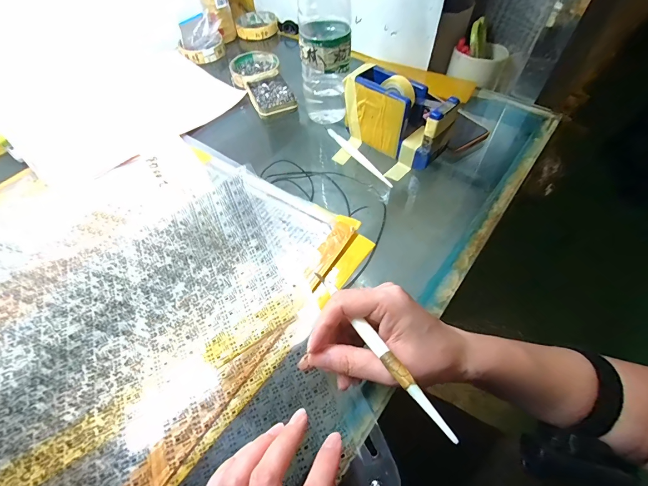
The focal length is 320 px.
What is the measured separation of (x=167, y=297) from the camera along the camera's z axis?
304 millimetres

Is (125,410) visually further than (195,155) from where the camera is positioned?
No

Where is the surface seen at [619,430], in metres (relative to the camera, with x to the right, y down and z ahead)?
(0.244, 0.154, 0.260)

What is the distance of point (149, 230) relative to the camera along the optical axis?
348 millimetres

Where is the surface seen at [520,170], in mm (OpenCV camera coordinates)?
(246, -90, 396)

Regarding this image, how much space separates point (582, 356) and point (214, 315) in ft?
1.054

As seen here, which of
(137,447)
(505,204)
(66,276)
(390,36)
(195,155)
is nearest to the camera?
(137,447)

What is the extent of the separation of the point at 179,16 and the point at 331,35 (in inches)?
15.15

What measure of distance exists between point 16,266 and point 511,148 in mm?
693

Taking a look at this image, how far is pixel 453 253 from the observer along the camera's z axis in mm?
335

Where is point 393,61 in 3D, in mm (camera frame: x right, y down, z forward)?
(122, -318, 555)

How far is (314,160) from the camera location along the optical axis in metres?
0.660

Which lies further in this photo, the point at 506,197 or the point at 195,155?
the point at 195,155

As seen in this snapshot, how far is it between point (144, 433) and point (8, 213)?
1.066 ft

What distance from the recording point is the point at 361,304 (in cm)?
22.4

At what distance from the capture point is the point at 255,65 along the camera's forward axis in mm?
565

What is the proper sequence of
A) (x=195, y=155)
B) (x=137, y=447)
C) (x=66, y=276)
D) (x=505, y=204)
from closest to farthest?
(x=137, y=447) → (x=66, y=276) → (x=505, y=204) → (x=195, y=155)

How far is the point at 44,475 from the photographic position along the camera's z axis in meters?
0.228

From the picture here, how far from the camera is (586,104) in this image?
2.733ft

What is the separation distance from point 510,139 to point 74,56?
771mm

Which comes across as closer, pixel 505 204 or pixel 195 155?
pixel 505 204

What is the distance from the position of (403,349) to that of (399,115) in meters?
0.265

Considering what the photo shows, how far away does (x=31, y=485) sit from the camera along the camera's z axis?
22.5cm
